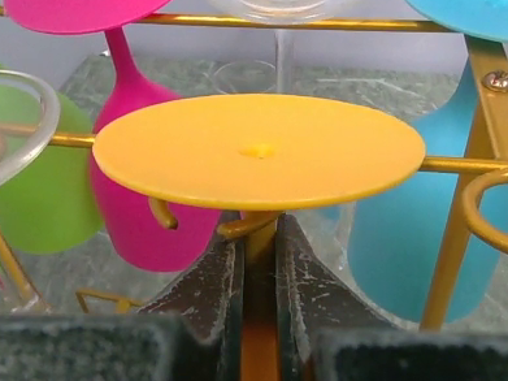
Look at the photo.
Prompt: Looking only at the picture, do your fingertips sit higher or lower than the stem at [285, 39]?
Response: lower

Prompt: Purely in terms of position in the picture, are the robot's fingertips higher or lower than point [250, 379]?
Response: higher

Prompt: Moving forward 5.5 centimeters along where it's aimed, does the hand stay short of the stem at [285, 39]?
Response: yep

